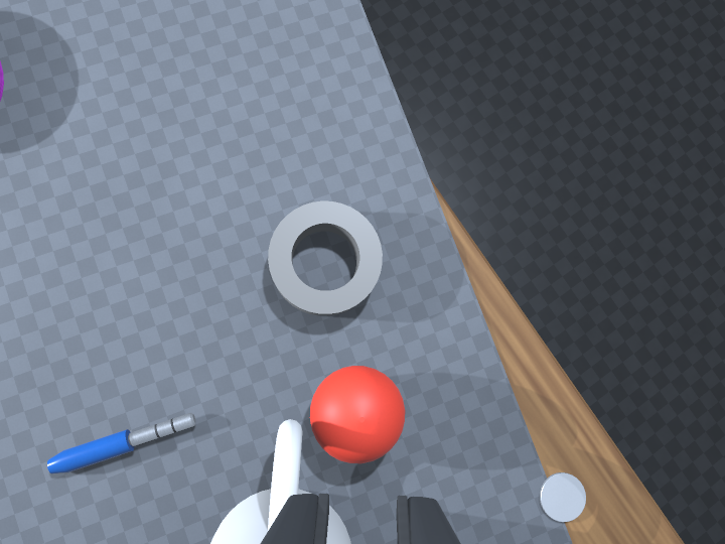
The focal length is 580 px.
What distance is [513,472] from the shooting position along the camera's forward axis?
28.4 centimetres

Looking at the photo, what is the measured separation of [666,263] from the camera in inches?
46.91

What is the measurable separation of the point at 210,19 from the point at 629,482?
1.044 ft

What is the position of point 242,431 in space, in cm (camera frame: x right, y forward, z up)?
(-5.7, 27.4, -7.6)

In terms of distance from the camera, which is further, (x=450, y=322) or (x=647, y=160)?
(x=647, y=160)

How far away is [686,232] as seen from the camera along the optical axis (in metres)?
1.205

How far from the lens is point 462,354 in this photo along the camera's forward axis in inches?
11.38

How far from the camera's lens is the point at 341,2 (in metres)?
0.307

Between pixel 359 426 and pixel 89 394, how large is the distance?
13.1cm

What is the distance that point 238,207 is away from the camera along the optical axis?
0.943 feet

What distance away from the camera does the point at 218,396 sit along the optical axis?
0.903 feet

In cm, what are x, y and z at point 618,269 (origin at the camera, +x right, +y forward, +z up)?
(52.4, 118.0, 0.5)

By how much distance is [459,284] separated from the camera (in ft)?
0.963

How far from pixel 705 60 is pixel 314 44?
1278mm

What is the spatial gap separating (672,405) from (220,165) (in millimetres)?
1153

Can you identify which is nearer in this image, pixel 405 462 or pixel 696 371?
pixel 405 462
